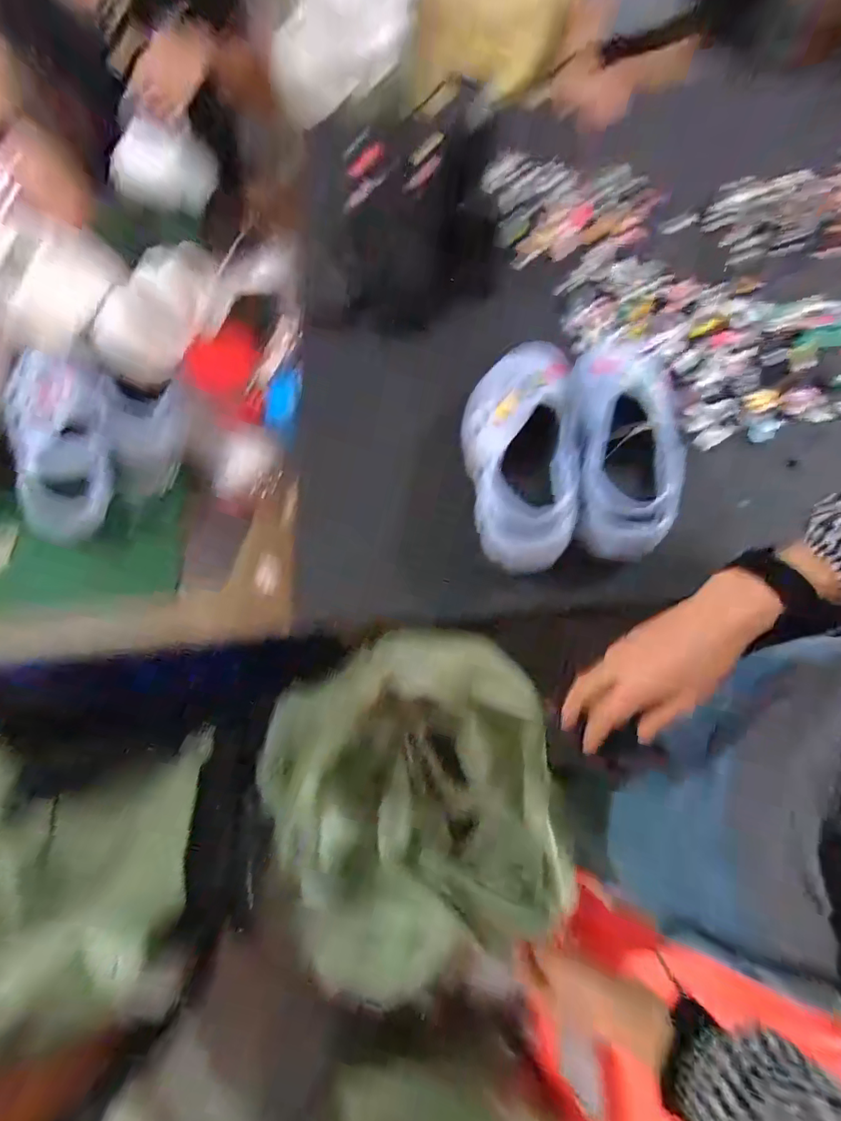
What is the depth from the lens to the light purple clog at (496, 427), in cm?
51.3
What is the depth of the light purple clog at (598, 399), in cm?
52.8
